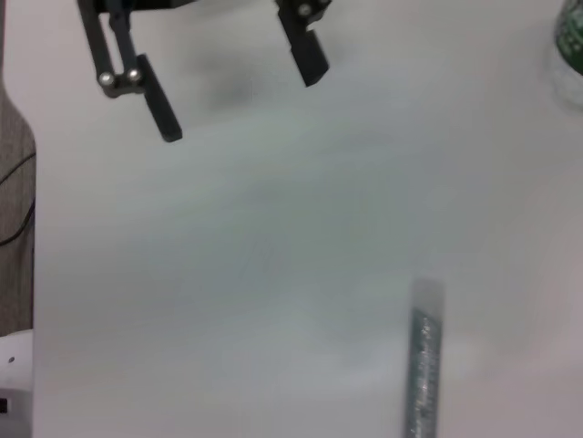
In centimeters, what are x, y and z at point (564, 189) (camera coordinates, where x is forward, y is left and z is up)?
(28.0, -13.4, 1.6)

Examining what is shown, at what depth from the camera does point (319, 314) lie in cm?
27.8

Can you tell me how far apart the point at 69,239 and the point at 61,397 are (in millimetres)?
85

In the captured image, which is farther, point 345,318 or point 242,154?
point 242,154

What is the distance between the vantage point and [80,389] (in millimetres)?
284

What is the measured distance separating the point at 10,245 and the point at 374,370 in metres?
1.154

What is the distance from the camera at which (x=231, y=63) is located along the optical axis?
1.104ft

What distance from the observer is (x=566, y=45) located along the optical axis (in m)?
0.256

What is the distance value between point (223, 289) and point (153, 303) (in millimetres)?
38

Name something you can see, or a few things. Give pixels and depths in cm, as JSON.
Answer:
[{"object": "knife", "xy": [424, 366], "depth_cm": 26.2}]

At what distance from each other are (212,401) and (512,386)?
0.141 meters

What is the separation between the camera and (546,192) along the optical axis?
28.0 centimetres

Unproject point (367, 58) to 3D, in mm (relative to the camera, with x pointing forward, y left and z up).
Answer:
(323, -41, 94)

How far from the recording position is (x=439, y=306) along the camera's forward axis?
270mm

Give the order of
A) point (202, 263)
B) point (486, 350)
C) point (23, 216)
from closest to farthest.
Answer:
point (486, 350) < point (202, 263) < point (23, 216)

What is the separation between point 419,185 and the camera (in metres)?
0.292

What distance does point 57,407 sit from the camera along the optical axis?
0.928 ft

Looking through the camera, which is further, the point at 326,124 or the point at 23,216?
the point at 23,216
